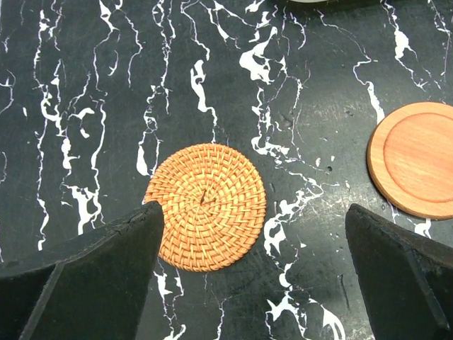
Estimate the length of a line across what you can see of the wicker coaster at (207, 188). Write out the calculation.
True size ≈ 9.8 cm
Opposite edges: (191, 146), (223, 266)
Size in pixels = √((223 - 191)² + (266 - 146)²) = 124 px
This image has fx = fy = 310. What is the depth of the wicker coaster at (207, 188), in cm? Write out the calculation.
Distance from the camera = focal length · true size / size in pixels = 310 · 9.8 / 124 = 24.5 cm
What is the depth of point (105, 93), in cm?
27.9
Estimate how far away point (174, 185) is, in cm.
24.1
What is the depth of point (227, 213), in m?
0.230
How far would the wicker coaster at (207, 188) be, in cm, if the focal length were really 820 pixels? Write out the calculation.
Distance from the camera = focal length · true size / size in pixels = 820 · 9.8 / 124 = 64.8 cm
